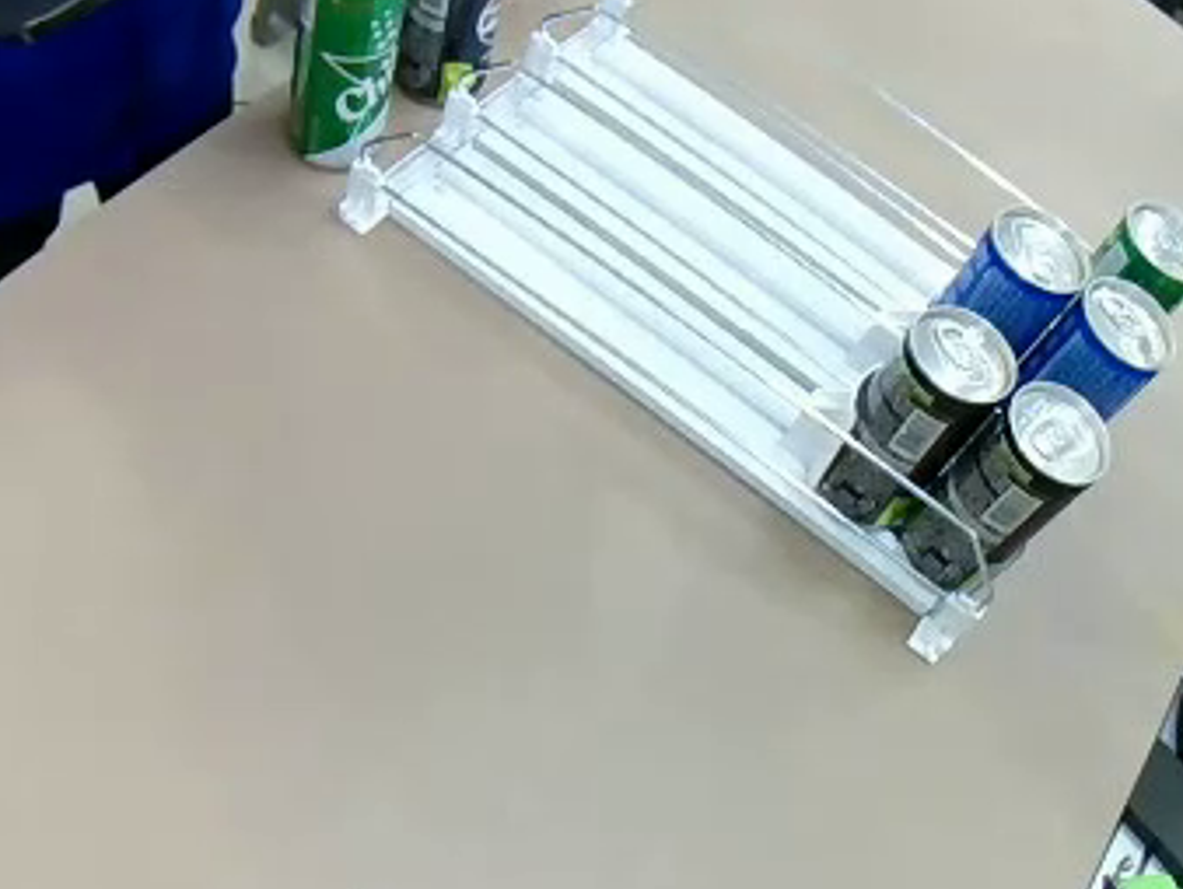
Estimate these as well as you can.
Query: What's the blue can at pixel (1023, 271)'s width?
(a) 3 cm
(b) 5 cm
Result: (b) 5 cm
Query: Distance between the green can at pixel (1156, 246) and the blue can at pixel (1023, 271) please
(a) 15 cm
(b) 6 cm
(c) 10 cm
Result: (c) 10 cm
